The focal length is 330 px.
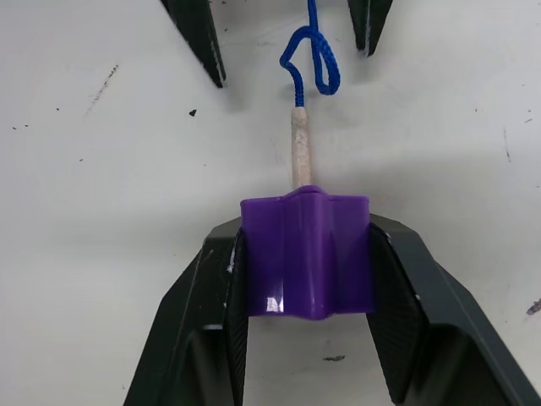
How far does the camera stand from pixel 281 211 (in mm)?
81

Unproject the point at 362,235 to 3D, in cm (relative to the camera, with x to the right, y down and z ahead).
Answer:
(2.2, 0.9, 8.1)

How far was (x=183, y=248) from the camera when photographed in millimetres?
103

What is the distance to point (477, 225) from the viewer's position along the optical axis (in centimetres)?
10.0

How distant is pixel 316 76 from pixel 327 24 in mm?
19

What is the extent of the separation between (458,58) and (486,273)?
0.069 m

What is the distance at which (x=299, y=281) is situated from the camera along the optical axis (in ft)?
0.246

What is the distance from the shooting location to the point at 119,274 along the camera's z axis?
0.336 feet

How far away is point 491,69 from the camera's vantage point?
0.107 meters

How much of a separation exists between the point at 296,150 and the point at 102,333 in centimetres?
8.2

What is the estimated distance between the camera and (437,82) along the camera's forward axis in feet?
0.352

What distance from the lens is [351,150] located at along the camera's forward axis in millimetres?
105

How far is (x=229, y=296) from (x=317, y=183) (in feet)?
0.170

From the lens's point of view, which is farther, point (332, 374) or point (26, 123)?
point (26, 123)

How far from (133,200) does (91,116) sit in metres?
0.033

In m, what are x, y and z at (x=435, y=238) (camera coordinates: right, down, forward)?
(0.050, 0.012, 0.100)

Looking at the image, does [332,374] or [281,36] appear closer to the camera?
[332,374]

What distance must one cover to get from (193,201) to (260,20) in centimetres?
6.6

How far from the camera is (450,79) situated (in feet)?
0.352

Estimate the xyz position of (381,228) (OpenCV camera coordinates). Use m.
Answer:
(0.026, 0.007, 0.078)
